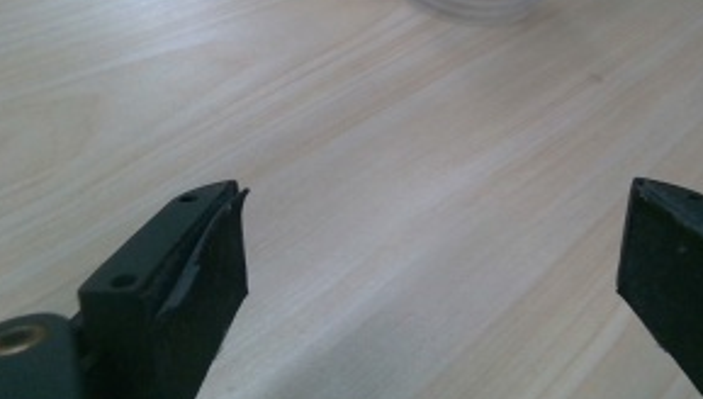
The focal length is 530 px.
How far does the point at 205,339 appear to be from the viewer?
8.5 centimetres

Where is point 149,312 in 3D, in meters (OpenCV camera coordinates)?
(-0.025, 0.014, 0.067)

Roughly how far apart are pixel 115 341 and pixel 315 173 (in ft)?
0.379

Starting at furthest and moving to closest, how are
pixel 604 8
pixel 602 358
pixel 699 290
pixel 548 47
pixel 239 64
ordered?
1. pixel 604 8
2. pixel 548 47
3. pixel 239 64
4. pixel 602 358
5. pixel 699 290

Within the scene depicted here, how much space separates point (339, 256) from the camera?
0.163 metres

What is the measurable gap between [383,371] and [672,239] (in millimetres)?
87

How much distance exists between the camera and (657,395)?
146mm

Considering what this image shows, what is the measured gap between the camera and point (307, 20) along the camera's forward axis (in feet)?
0.740

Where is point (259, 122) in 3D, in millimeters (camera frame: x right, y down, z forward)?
(-33, -28, 190)

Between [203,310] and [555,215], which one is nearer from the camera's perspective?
[203,310]

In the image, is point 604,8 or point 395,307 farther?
point 604,8

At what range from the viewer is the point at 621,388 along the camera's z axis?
5.74 inches

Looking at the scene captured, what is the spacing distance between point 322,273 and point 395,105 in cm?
7.5

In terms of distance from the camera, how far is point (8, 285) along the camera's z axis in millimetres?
151

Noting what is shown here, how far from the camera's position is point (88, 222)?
0.163 metres

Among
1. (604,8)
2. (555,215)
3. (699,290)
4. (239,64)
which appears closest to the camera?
(699,290)

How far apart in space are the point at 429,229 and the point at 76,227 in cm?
10.7

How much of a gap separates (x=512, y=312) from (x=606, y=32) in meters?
0.158

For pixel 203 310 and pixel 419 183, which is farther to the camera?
pixel 419 183

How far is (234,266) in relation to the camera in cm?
9.8

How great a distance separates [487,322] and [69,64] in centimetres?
17.4

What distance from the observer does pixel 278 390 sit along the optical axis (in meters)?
0.140

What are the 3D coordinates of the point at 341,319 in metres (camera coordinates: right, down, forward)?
(-0.003, 0.034, 0.152)
